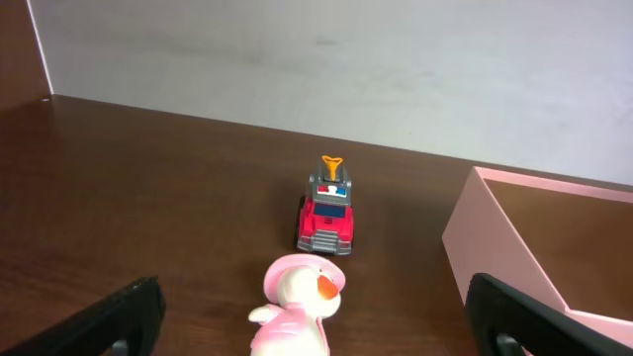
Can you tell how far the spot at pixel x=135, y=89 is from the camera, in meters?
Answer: 0.607
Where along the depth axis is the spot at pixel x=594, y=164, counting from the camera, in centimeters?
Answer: 60.6
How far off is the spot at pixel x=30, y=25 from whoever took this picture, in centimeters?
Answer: 56.2
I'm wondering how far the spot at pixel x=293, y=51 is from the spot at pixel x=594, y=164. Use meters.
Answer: 0.605
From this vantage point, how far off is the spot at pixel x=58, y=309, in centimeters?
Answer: 24.9
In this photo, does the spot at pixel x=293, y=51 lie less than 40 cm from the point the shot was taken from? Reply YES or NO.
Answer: NO
